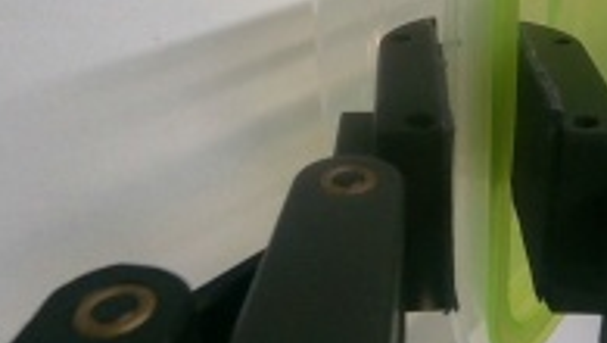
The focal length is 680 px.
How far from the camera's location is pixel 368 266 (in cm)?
6.4

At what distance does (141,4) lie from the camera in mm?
163

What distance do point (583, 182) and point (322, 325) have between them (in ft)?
0.133

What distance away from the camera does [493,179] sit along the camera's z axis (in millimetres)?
100

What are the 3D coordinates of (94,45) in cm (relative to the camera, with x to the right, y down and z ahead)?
(-4.4, -2.8, 15.5)

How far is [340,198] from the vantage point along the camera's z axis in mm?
74

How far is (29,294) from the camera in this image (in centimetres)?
13.8

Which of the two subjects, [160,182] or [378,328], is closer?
[378,328]

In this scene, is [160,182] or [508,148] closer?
[508,148]

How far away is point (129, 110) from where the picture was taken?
15.6 centimetres

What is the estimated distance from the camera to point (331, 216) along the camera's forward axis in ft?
0.234

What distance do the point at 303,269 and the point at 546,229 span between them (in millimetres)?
37

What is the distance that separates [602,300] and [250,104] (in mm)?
107

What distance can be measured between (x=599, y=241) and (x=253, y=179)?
0.100 meters

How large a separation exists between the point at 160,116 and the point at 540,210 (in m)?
0.098

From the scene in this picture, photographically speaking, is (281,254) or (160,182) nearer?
(281,254)

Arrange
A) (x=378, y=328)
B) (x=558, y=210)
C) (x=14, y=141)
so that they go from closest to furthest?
(x=378, y=328) < (x=558, y=210) < (x=14, y=141)

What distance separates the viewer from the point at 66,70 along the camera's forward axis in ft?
0.493

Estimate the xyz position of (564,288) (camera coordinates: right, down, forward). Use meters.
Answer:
(0.035, 0.016, 0.088)

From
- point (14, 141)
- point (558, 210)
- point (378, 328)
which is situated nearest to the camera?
point (378, 328)

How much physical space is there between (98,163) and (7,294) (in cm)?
2.9

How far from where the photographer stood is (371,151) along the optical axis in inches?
3.43

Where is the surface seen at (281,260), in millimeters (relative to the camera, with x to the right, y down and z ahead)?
(-2, 8, 67)
